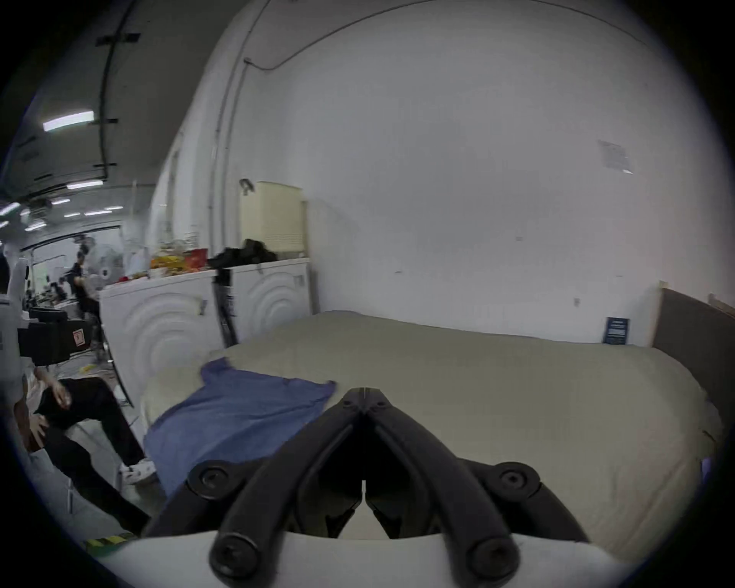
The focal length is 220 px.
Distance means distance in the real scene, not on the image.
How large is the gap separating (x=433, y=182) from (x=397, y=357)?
90.2cm

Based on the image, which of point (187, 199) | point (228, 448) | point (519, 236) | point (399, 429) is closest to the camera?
point (399, 429)

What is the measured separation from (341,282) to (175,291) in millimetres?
993

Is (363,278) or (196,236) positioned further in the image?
(363,278)

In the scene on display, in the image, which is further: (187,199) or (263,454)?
(187,199)

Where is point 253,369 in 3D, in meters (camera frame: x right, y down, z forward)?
(-0.392, 0.256, 0.653)

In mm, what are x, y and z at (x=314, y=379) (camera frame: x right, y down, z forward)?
(-162, 259, 618)

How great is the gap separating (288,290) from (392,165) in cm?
96.6

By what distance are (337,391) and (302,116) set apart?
6.566 feet

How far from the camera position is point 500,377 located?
0.576 metres

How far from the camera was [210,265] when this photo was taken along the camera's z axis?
3.186 feet

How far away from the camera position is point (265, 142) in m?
1.632

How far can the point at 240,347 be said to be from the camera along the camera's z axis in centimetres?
81.4

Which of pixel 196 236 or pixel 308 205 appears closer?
pixel 196 236

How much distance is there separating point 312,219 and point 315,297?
575mm

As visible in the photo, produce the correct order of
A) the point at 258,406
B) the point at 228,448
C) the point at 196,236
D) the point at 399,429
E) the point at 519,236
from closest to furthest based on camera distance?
the point at 399,429
the point at 228,448
the point at 258,406
the point at 196,236
the point at 519,236

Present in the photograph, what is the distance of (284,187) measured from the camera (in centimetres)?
123.2

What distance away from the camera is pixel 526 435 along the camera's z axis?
1.072 ft

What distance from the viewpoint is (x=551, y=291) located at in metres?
0.813

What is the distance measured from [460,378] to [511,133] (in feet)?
3.899

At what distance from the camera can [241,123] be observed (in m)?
1.456

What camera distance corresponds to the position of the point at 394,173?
1125mm

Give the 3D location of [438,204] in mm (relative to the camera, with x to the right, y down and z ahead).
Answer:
(373, -468, 1039)
